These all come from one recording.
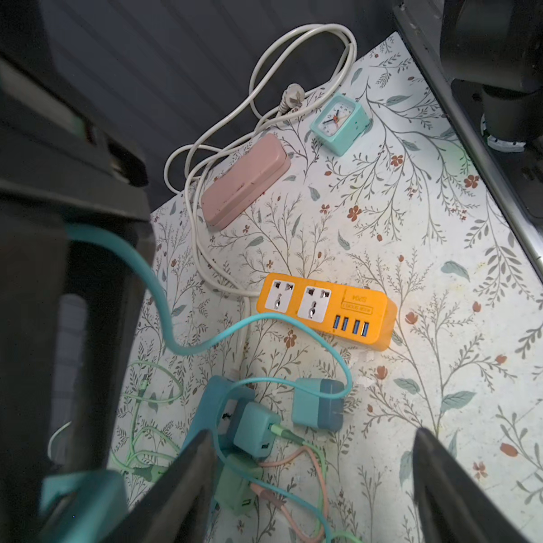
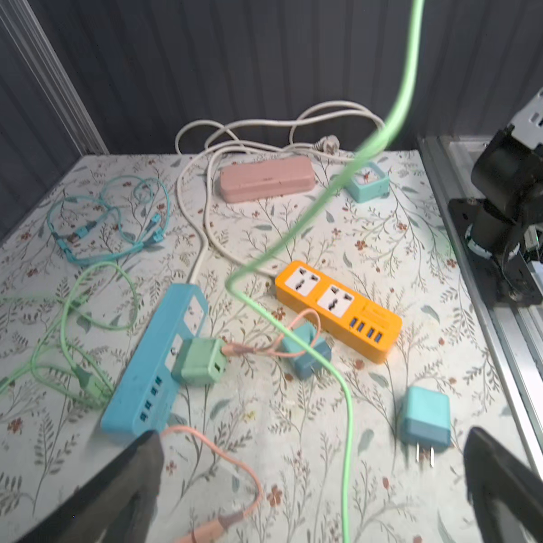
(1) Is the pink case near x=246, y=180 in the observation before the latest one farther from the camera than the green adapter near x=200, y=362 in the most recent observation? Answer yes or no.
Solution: yes
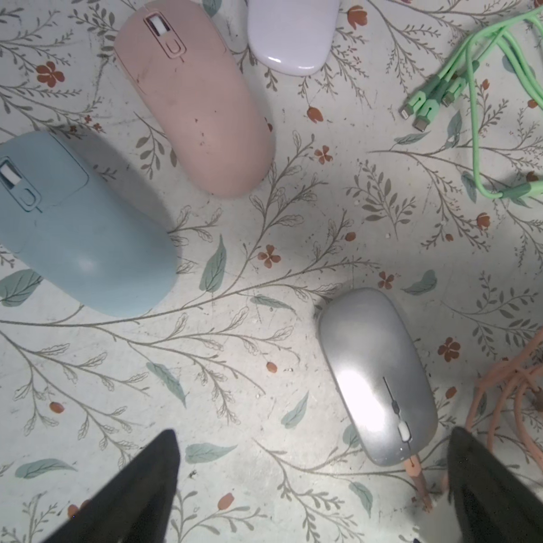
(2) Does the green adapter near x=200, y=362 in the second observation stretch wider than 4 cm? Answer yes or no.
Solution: yes
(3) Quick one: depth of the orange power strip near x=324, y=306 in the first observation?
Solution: approx. 31 cm
